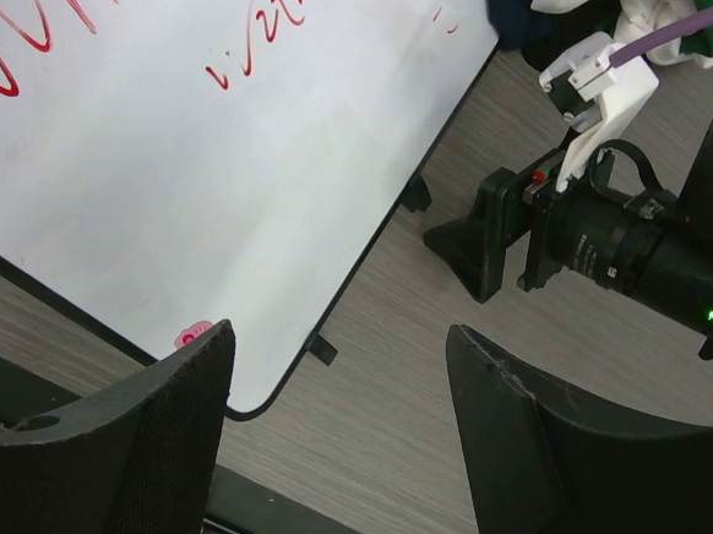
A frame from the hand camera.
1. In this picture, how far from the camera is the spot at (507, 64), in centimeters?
45.6 centimeters or so.
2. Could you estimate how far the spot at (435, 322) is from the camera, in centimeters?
The depth is 39.7 centimeters.
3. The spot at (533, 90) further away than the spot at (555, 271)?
Yes.
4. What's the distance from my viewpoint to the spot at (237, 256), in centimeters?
That's 25.5 centimeters.
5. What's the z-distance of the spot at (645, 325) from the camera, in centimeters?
The camera is 47.3 centimeters from the spot at (645, 325).
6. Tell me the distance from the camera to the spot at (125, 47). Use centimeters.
Looks like 18.6 centimeters.
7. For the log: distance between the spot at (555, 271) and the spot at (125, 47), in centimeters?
Approximately 28.4 centimeters.
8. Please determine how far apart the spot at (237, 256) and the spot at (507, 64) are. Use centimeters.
Just about 34.3 centimeters.
